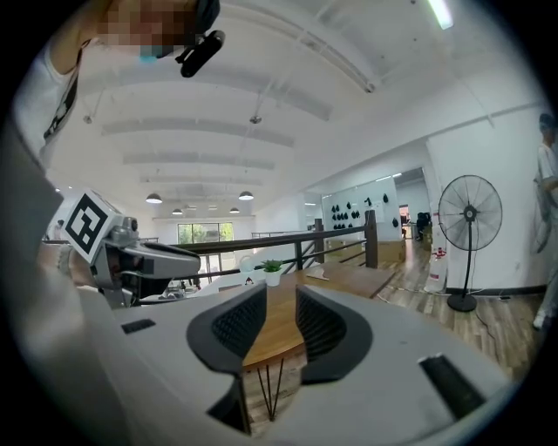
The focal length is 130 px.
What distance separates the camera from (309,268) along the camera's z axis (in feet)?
3.45

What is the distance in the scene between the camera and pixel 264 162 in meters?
4.79

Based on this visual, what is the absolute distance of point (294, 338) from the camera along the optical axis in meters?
0.34

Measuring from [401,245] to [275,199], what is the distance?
445.0 cm

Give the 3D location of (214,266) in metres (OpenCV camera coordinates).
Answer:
(-4.133, 2.958, 7.497)

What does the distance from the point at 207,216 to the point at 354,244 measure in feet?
21.49

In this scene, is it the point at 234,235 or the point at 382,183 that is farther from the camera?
the point at 234,235

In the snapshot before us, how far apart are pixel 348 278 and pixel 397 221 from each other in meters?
3.65

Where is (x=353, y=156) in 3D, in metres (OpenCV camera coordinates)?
(1.391, -1.219, 2.179)

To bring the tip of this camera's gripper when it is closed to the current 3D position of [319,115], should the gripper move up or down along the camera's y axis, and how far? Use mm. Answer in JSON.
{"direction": "up", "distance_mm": 2412}

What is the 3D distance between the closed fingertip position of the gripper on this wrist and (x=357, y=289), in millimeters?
716

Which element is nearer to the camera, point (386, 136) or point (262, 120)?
point (386, 136)

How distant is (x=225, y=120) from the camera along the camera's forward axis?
269.0 centimetres

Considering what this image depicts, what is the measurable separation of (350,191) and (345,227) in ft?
4.41

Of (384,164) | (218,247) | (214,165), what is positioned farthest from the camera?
(214,165)

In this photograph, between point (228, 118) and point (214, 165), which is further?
point (214, 165)

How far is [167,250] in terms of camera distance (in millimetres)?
148

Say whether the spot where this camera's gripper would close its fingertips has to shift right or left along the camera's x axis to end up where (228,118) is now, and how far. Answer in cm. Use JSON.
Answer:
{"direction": "left", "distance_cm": 127.1}

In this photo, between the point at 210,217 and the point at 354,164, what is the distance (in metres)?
6.47

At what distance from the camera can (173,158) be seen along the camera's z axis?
342.8cm

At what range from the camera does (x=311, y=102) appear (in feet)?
7.33

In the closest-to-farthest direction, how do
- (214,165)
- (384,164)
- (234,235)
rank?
(384,164) → (214,165) → (234,235)

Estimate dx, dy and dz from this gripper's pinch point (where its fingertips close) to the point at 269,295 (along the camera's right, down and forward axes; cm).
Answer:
(-5.3, 36.5, 55.7)

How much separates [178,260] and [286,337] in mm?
421

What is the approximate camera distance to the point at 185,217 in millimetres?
5878

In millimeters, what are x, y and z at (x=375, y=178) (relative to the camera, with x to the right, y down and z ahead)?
(2908, -1290, 3427)

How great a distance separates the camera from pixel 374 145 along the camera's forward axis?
5.864 ft
